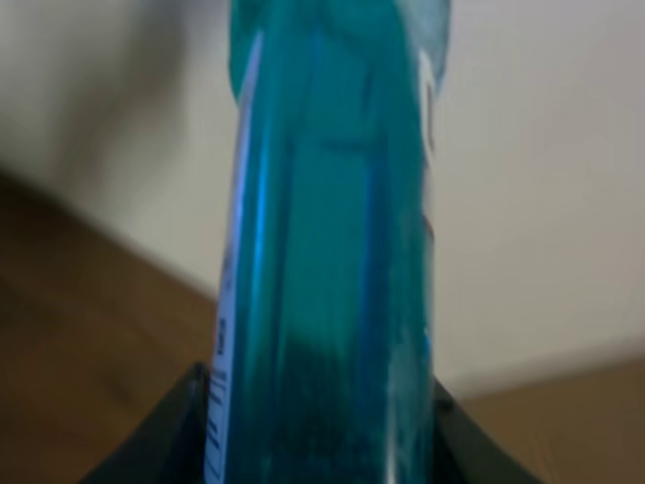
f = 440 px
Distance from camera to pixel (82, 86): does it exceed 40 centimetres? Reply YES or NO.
NO
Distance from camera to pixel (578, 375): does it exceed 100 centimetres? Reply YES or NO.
NO
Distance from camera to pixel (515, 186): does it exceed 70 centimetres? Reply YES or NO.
NO
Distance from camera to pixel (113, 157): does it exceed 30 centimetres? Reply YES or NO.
NO
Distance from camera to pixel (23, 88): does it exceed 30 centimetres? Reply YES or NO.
NO
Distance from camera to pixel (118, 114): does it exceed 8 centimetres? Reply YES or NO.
YES
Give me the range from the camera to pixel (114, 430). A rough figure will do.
23 centimetres
